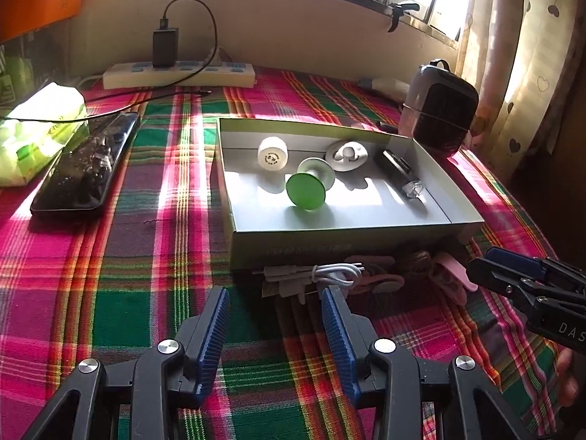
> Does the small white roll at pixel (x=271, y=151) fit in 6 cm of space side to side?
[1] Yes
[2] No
1
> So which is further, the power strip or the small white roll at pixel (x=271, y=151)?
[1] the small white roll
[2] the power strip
2
